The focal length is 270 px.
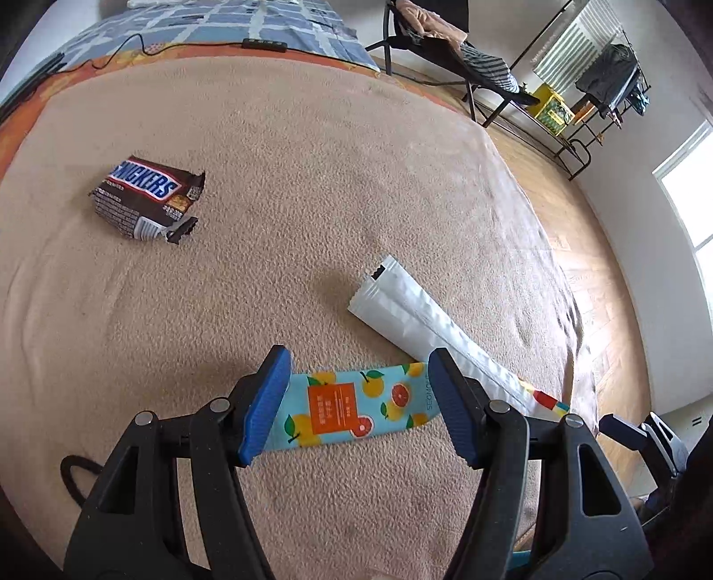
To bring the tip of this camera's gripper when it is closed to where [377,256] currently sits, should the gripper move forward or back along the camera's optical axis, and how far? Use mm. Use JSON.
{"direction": "forward", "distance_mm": 42}

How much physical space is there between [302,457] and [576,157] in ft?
9.155

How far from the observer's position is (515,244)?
0.878 ft

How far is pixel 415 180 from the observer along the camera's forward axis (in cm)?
22.7

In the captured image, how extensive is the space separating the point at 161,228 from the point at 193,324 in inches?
2.13

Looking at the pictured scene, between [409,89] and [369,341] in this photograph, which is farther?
[409,89]

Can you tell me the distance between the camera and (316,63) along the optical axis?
290mm

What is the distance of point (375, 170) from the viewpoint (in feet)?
0.683

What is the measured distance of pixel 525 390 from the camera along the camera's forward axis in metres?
0.160

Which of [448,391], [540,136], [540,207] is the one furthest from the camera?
[540,136]

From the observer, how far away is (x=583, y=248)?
4.231 ft

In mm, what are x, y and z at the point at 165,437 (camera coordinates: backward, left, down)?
(-58, 59, 48)

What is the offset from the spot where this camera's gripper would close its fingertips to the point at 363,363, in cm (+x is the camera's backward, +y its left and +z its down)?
(-1.0, -0.3, 0.8)

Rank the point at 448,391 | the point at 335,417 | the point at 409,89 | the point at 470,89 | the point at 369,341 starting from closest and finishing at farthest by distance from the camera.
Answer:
the point at 448,391, the point at 335,417, the point at 369,341, the point at 409,89, the point at 470,89

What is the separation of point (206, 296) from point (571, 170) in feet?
10.016

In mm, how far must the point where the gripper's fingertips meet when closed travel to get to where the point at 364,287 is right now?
37

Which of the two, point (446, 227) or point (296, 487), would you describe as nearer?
point (296, 487)

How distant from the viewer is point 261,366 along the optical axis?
0.312 feet

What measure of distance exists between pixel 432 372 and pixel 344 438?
0.171 feet

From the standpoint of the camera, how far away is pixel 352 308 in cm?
14.7

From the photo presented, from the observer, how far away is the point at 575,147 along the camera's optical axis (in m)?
1.663

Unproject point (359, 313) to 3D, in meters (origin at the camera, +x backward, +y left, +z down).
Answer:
(-0.147, -0.001, 0.017)

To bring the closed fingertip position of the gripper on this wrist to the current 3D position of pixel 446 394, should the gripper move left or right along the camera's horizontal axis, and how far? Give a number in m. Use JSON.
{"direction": "right", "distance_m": 0.033}

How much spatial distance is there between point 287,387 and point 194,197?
0.111 metres

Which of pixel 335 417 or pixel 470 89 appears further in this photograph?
pixel 470 89

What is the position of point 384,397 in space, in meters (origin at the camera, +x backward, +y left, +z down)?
(-0.127, -0.013, 0.057)
